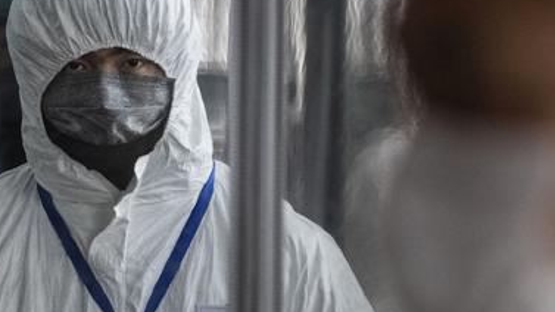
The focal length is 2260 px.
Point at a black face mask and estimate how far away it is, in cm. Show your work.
Position in the image: (106, 119)
Edges: (43, 115), (167, 122)
Size in pixels = √((167 − 43)² + (122 − 115)²) = 124 px
Actual size ≈ 14.0 cm
Distance = focal length × actual size / size in pixels = 2260 × 14.0 / 124 = 255.2 cm
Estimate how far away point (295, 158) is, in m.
2.21
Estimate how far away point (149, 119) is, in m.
2.55
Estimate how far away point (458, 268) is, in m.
1.44
